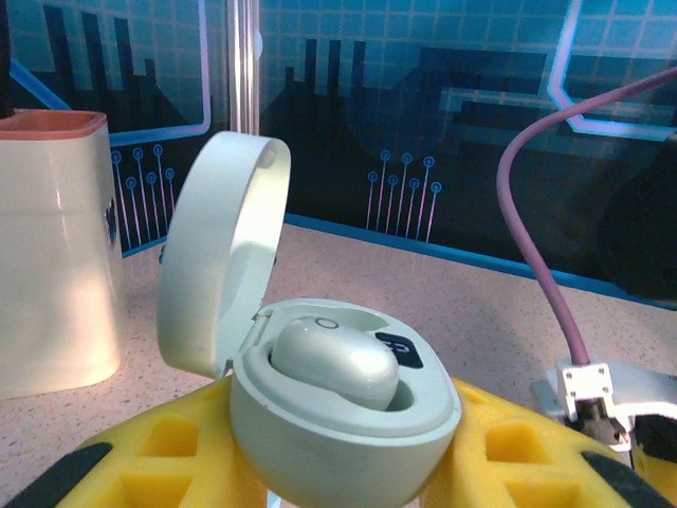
Of the point at x=159, y=75 and the point at x=141, y=392, which has the smaller depth?
The point at x=141, y=392
Assess if the point at x=78, y=206 is at a larger distance from the camera than the point at x=468, y=411. Write 1 for yes and 0 for no.
1
The charging case at x=344, y=423: less than 5.2 inches from camera? Write 1 for yes and 0 for no.
1
Which is closer: the cream knife block at x=53, y=265, the point at x=525, y=85?
The cream knife block at x=53, y=265
So how far away from us is the point at x=390, y=437 in this picture, in inches?
2.2 inches
Where along the depth axis is the point at x=407, y=399, counting from the camera, in inches?
2.6 inches
Distance between the cream knife block at x=53, y=265 and the charging case at x=344, y=423 please
[inches]
12.1 inches
